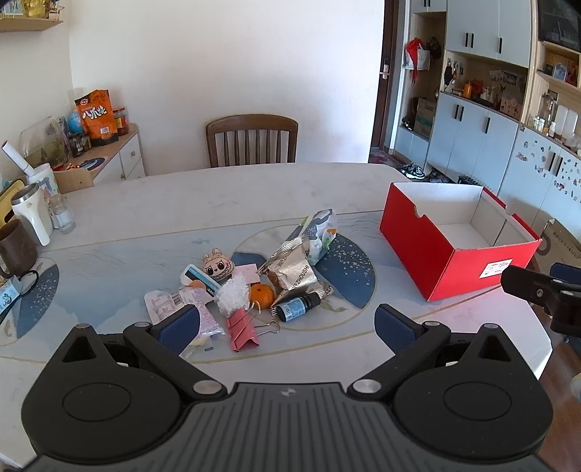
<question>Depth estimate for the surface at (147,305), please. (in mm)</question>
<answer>I'd estimate 353 millimetres.</answer>
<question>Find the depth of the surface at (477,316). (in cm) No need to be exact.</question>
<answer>The surface at (477,316) sits about 36 centimetres away.</answer>
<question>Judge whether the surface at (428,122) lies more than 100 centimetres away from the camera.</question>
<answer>yes</answer>
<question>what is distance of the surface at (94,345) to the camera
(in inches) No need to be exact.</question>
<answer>Looks like 3 inches.</answer>
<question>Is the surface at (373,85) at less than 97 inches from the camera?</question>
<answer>yes</answer>
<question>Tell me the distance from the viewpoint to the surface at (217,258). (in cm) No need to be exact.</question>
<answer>It's roughly 42 centimetres from the lens.</answer>
